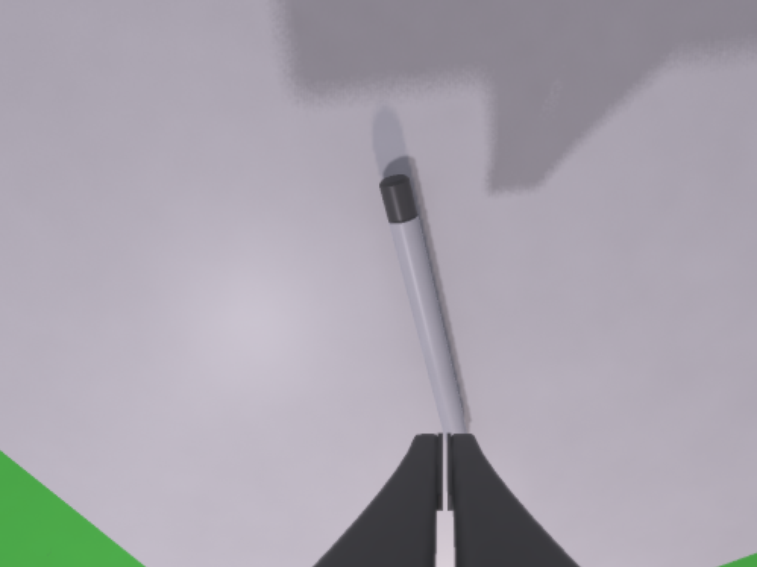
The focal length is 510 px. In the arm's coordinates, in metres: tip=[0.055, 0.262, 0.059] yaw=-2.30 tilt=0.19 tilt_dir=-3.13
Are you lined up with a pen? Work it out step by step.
Pen: pixel (422, 299)
Going straight down, the gripper lands at: (421, 320)
Gap right in the picture ~ 0.000 m
Gap up in the picture ~ 0.008 m
Picture right, in the arm's axes = (cos(yaw), sin(yaw)) = (cos(-2.30), sin(-2.30)) = (-0.666, -0.746)
Picture up, in the arm's axes = (-sin(yaw), cos(yaw)) = (0.746, -0.666)
Move = gap right * picture right + gap up * picture up = 0.000 * (-0.666, -0.746) + 0.008 * (0.746, -0.666) = (0.006, -0.005) m
Target = tip + move = (0.055, 0.262) + (0.006, -0.005) = (0.061, 0.257) m
Distance to move = sqrt(0.006**2 + (-0.005)**2) = 0.008 m
Lined up (within 0.02 m)? 0.008 < 0.02, so yes
